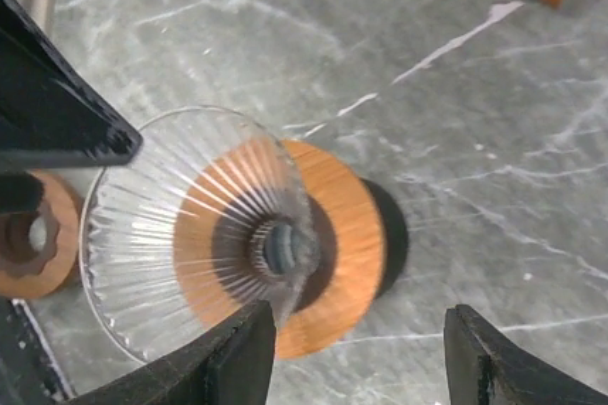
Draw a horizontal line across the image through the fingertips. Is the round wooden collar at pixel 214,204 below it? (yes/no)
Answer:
no
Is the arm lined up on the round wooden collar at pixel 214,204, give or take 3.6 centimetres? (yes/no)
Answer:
no
